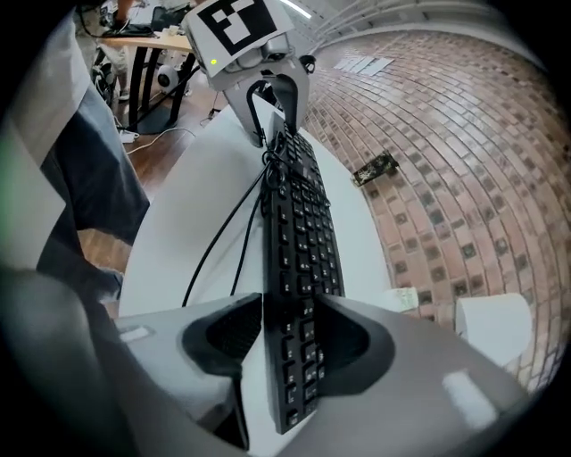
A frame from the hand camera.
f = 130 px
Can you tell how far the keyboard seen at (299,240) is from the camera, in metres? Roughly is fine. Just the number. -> 0.13
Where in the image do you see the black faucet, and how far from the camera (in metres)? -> not found
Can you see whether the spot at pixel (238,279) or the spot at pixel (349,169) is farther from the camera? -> spot at pixel (349,169)
